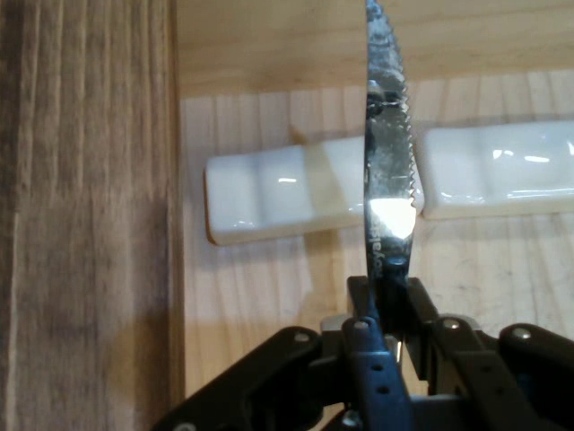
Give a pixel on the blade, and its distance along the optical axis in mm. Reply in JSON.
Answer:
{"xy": [390, 161], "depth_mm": 167}

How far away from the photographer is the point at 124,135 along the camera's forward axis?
0.176 m

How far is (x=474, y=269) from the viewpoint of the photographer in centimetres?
27.0

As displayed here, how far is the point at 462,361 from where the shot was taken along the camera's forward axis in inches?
4.47

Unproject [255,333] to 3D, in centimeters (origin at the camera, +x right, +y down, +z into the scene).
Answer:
(-1.6, 5.9, 27.0)

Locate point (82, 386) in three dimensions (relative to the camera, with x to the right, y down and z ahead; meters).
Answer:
(-0.059, 0.049, 0.157)

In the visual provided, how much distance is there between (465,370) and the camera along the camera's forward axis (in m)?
0.110

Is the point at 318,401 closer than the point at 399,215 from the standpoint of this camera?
Yes

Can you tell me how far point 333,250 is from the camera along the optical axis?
0.903ft

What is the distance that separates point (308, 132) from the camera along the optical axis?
28.7 cm

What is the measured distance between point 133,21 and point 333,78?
0.122 metres

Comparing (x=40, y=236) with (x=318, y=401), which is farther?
(x=40, y=236)

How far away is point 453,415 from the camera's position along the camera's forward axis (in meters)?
0.104

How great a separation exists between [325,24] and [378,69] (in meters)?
0.079

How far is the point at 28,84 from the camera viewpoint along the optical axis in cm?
18.1

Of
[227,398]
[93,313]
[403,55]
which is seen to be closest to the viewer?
[227,398]

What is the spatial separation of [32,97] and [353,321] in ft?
0.415

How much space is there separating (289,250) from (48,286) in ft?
0.436
